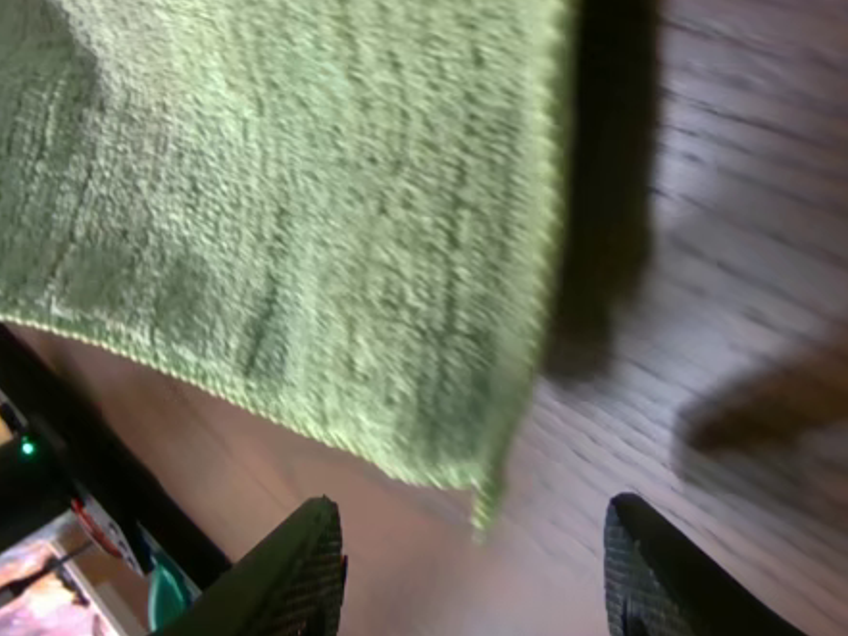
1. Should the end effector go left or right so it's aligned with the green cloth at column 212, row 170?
left
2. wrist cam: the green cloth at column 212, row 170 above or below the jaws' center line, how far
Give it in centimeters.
up by 4.4
